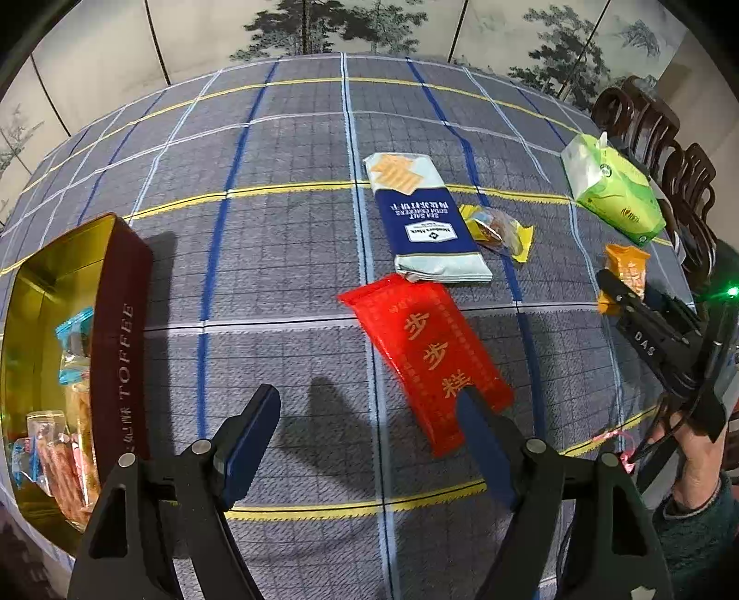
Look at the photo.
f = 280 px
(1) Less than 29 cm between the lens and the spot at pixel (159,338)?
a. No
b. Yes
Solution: b
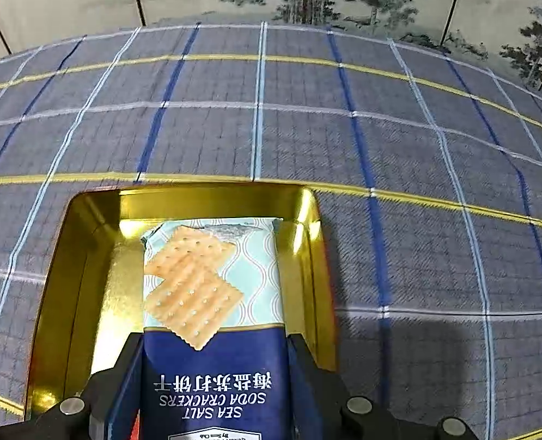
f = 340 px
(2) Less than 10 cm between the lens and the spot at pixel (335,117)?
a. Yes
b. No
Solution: b
